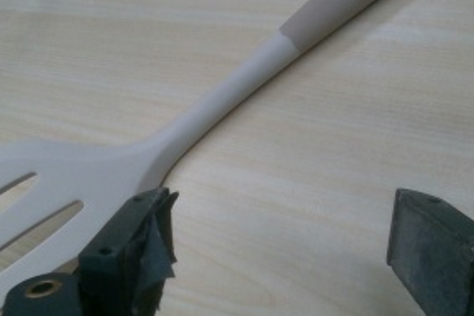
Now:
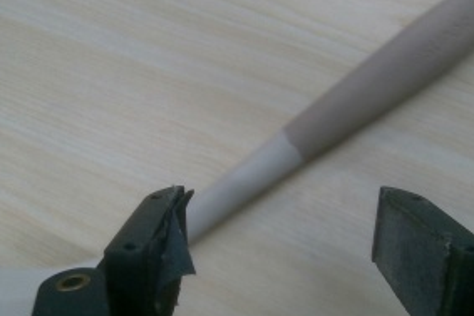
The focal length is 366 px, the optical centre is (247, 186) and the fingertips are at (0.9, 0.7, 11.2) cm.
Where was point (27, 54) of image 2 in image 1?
[82, 33]
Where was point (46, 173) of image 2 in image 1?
[96, 105]
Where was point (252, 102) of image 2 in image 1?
[254, 25]
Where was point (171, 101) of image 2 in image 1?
[191, 40]
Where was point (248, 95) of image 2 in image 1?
[251, 22]
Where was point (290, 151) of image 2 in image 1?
[287, 47]
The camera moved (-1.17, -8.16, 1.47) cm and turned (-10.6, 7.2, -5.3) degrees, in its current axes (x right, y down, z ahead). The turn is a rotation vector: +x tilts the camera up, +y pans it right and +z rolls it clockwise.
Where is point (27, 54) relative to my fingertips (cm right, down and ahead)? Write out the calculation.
Same point in image 1: (82, 33)
Lens distortion: small
Corrected for the turn = (82, 33) rotated by (10.6, -7.2, 5.3) degrees = (22, -90)
Shift in y = -90 - 54 = -144 px
Pixels from centre = -90 - 186 = -276 px
Depth = (focal length * move down - pixels from centre * move ahead) / shift = (366 * (-8.16) - (-276) * 1.47) / (-144) = (-2986.56 - (-405.72)) / (-144) = -2580.84 / (-144) = 17.9 cm
Right of the camera: about -10.9 cm
Down from the camera: about -6.6 cm
From the fingertips = (right, down, depth) - fingertips = (-10.9, -6.6, 17.9) - (0.9, 0.7, 11.2) = (-11.8, -7.3, 6.7) cm
Between the fingers? no
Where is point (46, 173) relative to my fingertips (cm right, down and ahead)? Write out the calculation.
Same point in image 1: (96, 105)
Lens distortion: small
Corrected for the turn = (96, 105) rotated by (10.6, -7.2, 5.3) degrees = (39, 4)
Shift in y = 4 - 173 = -169 px
Pixels from centre = 4 - 186 = -182 px
Depth = (focal length * move down - pixels from centre * move ahead) / shift = (366 * (-8.16) - (-182) * 1.47) / (-169) = (-2986.56 - (-267.54)) / (-169) = -2719.02 / (-169) = 16.1 cm
Right of the camera = (x - centre x) * depth / focal length = (46 - 247) * 16.1 / 366 = -8.8 cm
Down from the camera = (y - centre y) * depth / focal length = (173 - 186) * 16.1 / 366 = -0.6 cm
From the fingertips = (right, down, depth) - fingertips = (-8.8, -0.6, 16.1) - (0.9, 0.7, 11.2) = (-9.7, -1.3, 4.9) cm
Between the fingers? no
